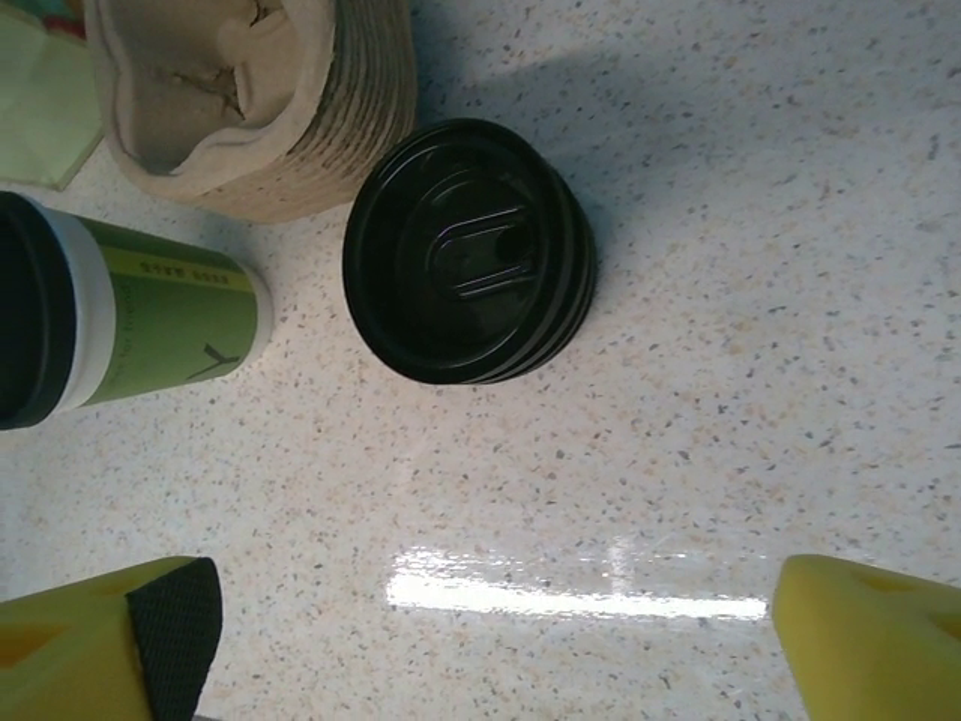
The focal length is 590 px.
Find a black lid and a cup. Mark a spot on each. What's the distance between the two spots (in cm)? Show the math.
Black lid: at (472, 266), depth: about 21.4 cm
Cup: at (114, 311), depth: about 22.5 cm
Gap in the image plane: about 13.9 cm
Depth gap = 22.5 - 21.4 = 1.1 cm
Total distance = sqrt(gap in the image plane^2 + depth gap^2) = sqrt(13.9^2 + 1.1^2) = 13.9 cm
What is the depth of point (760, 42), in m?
0.210
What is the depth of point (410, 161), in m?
0.206
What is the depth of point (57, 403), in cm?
21.6
